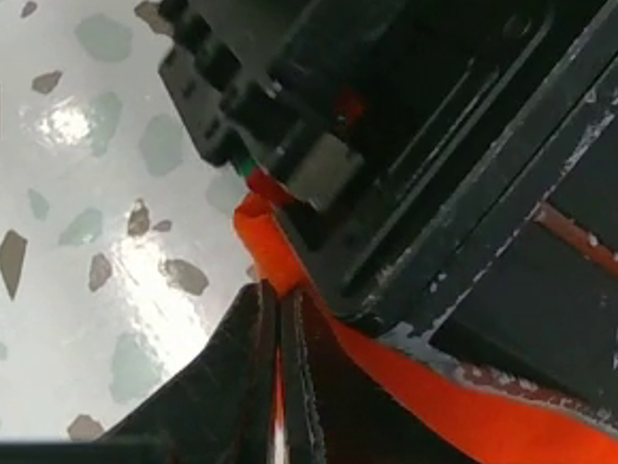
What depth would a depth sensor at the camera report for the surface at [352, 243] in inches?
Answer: About 4.1 inches from the camera.
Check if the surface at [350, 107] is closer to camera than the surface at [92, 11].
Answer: Yep
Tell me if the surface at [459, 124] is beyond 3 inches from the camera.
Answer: Yep
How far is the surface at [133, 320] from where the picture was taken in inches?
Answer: I'd say 8.9 inches.
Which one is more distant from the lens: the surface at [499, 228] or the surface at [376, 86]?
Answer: The surface at [376, 86], it's more distant.
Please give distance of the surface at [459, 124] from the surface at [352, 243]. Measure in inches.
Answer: About 0.8 inches, straight-line.
